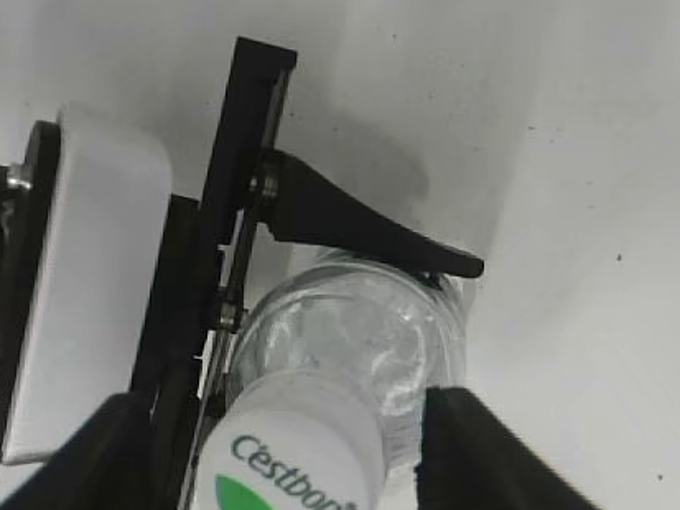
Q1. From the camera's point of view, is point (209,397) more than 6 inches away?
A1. yes

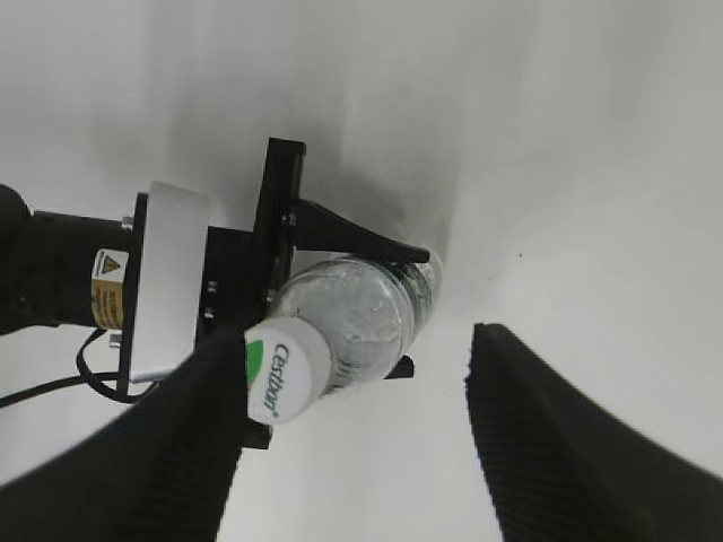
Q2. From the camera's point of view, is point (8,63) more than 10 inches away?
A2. yes

